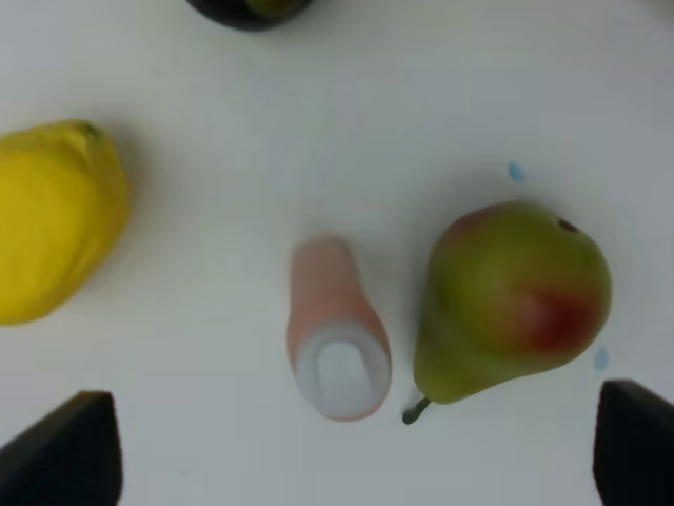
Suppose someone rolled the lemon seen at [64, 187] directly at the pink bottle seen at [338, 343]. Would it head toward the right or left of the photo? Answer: Right
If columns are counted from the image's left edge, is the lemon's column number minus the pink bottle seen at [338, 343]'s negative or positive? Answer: Negative
